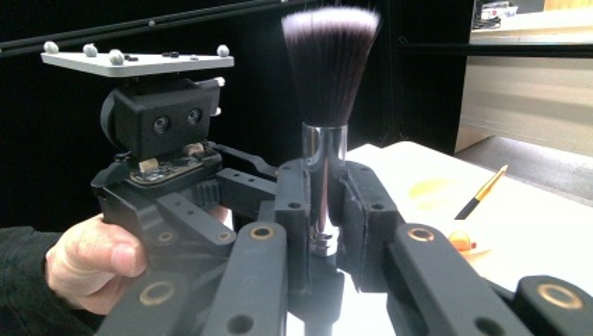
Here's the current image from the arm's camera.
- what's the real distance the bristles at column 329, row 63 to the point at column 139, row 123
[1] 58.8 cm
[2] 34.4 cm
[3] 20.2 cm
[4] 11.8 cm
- [4]
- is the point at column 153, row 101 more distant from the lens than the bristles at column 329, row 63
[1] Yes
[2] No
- [1]
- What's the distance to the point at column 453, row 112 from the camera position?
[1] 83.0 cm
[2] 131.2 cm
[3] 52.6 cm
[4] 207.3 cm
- [2]
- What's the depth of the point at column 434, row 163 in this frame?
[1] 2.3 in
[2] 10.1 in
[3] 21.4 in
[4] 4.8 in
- [3]
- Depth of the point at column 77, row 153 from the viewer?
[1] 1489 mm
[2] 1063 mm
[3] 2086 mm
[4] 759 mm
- [2]
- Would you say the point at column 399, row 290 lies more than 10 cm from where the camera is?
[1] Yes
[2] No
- [2]
